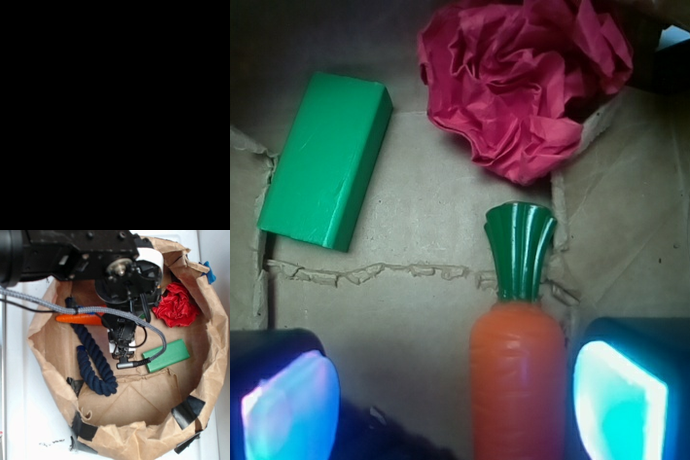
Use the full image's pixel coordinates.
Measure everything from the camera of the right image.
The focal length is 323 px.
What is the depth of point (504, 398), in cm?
8.5
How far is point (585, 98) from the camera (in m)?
0.096
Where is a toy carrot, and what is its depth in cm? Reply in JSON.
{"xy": [516, 376], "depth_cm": 8.5}
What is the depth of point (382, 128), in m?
0.118
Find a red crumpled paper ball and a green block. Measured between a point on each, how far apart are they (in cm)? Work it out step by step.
Red crumpled paper ball: pixel (527, 79), depth ≈ 9.2 cm
Green block: pixel (328, 160), depth ≈ 10.8 cm
Difference across the image ≈ 6.7 cm
Depth difference = 10.8 − 9.2 = 1.6 cm
Distance = √(difference across the image² + depth difference²) = √(6.7² + 1.6²) = 6.9 cm
